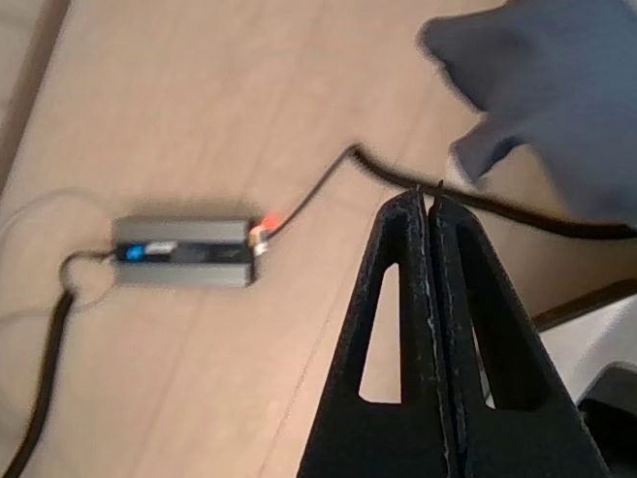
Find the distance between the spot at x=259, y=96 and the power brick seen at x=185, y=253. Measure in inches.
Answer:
Roughly 11.9 in.
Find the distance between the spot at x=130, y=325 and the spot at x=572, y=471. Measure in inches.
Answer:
Roughly 46.1 in.
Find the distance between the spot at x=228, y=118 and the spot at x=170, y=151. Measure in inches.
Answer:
Roughly 4.9 in.
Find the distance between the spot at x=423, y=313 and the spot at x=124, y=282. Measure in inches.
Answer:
Roughly 45.1 in.
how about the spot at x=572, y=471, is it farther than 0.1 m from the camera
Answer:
No.
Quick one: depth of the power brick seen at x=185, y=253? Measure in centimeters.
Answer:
Roughly 108.3 cm.
